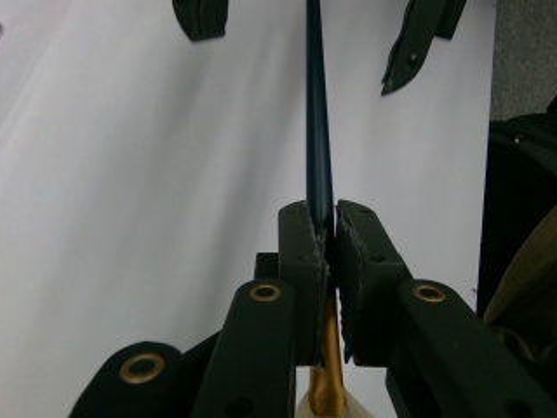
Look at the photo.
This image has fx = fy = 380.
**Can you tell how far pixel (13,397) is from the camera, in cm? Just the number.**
18.3

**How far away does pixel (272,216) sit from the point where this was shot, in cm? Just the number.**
20.8

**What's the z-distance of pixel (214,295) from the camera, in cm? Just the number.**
19.6

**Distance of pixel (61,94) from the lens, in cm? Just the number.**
23.2

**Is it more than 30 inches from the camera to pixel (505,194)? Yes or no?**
no

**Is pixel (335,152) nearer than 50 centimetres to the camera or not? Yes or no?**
yes

